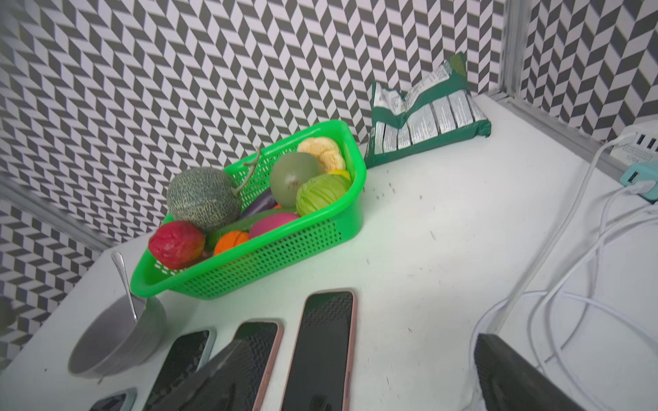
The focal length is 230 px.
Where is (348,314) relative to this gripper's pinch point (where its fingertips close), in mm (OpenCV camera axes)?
(8, 63, 178)

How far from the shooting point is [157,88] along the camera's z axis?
459 mm

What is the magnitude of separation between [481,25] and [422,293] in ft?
1.646

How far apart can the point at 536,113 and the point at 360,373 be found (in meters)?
0.506

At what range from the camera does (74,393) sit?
35.1 centimetres

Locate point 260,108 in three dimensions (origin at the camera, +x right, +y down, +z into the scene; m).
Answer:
(-0.167, -0.209, 0.501)

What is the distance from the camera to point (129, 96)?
464mm

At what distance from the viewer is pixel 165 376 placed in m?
0.301

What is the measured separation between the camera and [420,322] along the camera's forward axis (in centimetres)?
24.8

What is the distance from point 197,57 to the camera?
0.432 meters

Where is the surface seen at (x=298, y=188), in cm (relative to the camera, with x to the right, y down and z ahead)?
(-5.7, -3.2, 34.0)

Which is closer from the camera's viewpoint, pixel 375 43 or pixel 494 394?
pixel 494 394

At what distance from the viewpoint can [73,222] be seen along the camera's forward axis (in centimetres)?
63.4

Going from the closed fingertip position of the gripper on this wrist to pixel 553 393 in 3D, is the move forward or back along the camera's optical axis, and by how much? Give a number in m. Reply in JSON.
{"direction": "back", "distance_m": 0.037}

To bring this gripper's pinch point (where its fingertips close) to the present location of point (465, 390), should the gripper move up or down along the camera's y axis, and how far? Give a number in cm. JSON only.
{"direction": "down", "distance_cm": 9.7}

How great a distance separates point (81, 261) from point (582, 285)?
1.053 m

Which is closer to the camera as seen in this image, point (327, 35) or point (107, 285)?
point (327, 35)

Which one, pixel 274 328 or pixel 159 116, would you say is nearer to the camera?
pixel 274 328

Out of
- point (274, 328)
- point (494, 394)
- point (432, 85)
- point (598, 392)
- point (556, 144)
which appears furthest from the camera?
point (432, 85)

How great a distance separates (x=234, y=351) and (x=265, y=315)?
24.9 centimetres

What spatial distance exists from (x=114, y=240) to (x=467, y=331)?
0.940 m

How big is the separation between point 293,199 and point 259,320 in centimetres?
16.5

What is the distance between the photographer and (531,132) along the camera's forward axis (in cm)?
38.6

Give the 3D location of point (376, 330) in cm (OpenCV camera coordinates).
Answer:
(4.4, 12.5, 25.8)

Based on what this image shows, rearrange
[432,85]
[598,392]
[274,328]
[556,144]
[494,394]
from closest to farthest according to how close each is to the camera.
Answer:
1. [494,394]
2. [598,392]
3. [274,328]
4. [556,144]
5. [432,85]

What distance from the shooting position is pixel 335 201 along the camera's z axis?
11.69 inches

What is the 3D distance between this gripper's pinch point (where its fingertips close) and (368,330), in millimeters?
185
